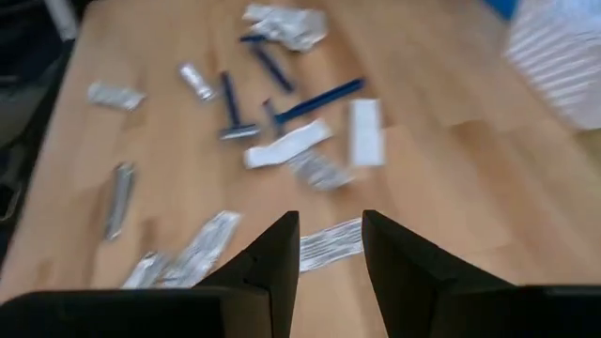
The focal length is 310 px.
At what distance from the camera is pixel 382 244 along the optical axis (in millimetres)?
84

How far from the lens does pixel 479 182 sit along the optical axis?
0.260 metres

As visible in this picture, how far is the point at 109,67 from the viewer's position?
429 mm

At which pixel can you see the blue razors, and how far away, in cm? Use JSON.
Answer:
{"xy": [310, 101], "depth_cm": 32.7}

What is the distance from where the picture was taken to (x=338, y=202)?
0.271 metres

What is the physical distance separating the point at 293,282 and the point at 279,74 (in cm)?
31.2

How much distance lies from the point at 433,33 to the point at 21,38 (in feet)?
3.148

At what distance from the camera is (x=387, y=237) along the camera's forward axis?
0.266 feet

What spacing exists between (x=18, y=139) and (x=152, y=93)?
164 mm

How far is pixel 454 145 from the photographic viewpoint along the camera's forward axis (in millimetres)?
283

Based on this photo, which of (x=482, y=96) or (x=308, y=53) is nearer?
(x=482, y=96)

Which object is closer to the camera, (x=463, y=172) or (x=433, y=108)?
(x=463, y=172)

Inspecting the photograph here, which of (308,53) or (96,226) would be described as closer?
(96,226)

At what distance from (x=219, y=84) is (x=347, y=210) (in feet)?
0.757

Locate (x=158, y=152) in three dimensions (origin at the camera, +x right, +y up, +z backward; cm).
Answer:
(-16.2, 1.8, -33.2)

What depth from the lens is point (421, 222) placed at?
0.819ft

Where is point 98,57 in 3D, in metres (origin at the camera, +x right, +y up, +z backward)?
(-0.308, 0.164, -0.445)

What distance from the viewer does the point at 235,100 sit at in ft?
1.145

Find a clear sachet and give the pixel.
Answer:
(329, 241)
